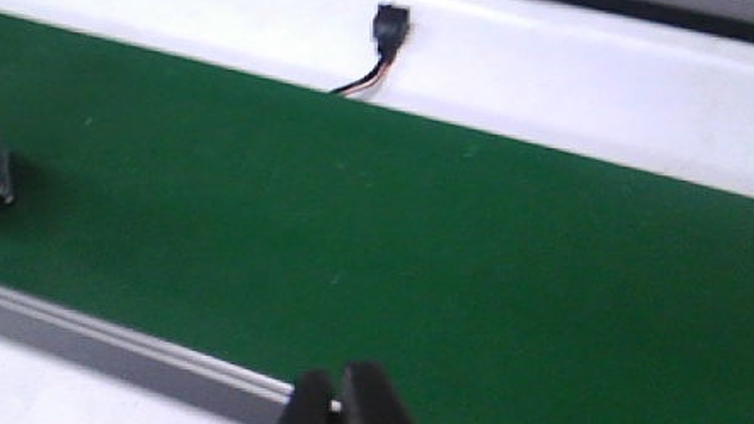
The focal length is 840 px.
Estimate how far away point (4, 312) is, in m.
0.372
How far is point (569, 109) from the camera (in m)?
0.477
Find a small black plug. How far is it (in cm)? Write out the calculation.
Position in the image: (392, 19)
Edge pixels: (391, 5), (391, 60)
Apparent span = 60 - 5 = 55 px
Real span ~ 3.5 cm
Depth = focal length * real span / apparent span = 840 * 3.5 / 55 = 53.5 cm
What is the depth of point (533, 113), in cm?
47.8
